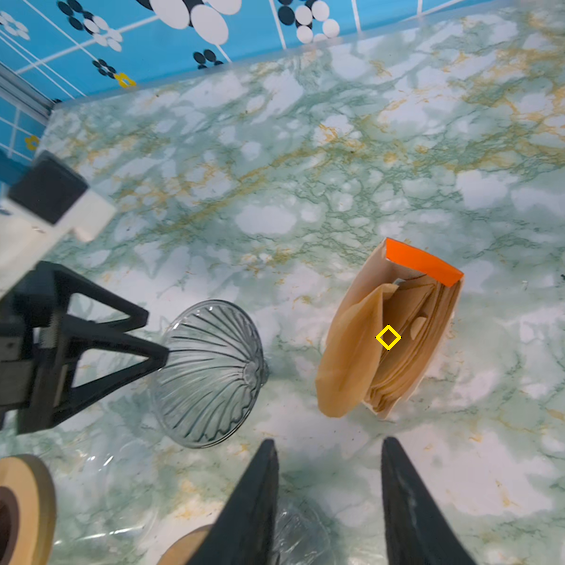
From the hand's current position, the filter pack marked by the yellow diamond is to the right.
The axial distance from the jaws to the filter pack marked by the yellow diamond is 0.114 m.
